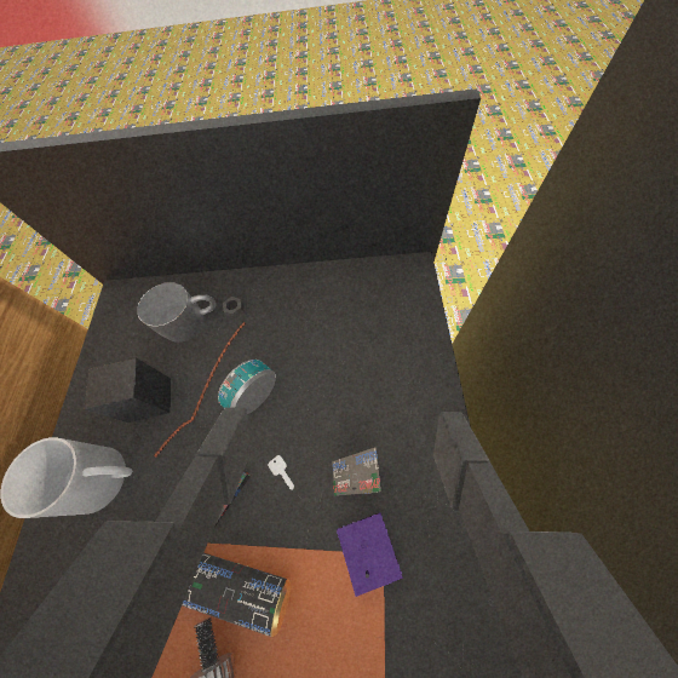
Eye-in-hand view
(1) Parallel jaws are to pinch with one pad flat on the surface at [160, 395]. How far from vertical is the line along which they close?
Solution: approx. 90 degrees
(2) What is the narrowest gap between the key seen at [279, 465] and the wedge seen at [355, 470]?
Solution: approx. 5.6 cm
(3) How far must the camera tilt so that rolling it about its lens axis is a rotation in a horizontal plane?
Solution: approx. 26 degrees
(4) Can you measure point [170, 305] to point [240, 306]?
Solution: approx. 13.5 cm
